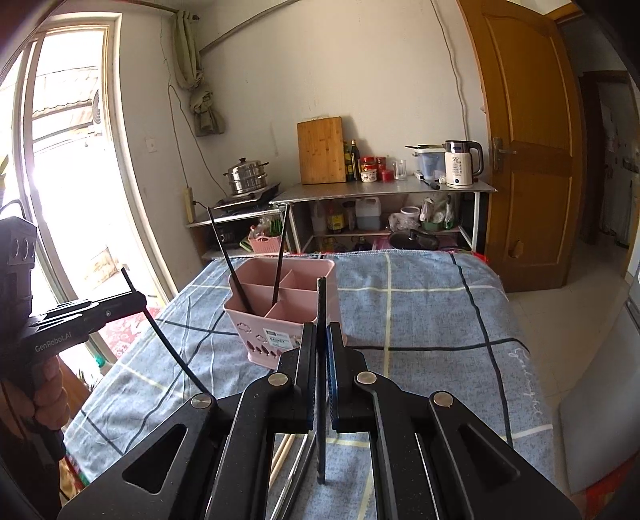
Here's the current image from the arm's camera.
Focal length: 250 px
What distance separates the point at (146, 268) from the point at (409, 212), in feet? Tell me briefly.
Estimated: 5.7 feet.

i need the depth for the point at (409, 212)
[feet] Tell me briefly.
About 4.9 feet from the camera.

distance camera the point at (153, 223)
[feet] Tell me briefly.
Roughly 3.9 feet.

Depth to the point at (206, 359), please. [feet] Answer in a sentence.
I'd say 1.2 feet.

